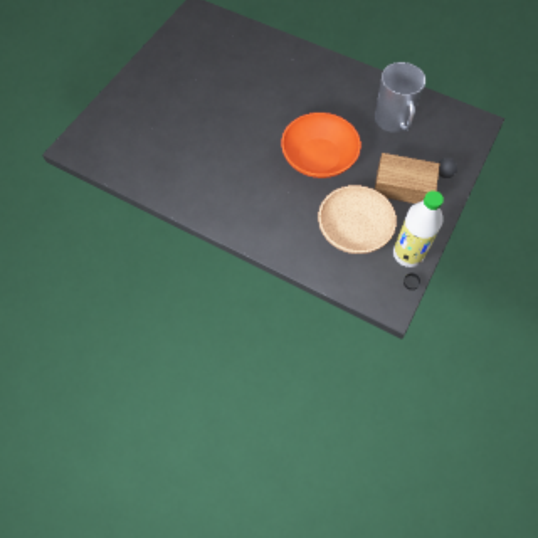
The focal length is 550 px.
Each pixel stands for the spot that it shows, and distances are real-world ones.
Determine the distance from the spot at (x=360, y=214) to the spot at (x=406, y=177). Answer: About 0.117 meters
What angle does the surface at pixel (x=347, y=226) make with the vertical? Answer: About 89 deg
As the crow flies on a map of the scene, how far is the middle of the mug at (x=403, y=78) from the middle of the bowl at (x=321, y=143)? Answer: About 0.203 meters
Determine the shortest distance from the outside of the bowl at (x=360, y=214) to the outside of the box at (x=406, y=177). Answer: About 0.014 meters
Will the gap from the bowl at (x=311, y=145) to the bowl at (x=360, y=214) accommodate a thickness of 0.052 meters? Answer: No
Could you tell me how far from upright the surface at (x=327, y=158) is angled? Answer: About 89 deg
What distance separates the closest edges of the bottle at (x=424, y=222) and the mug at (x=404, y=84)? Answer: About 0.241 meters
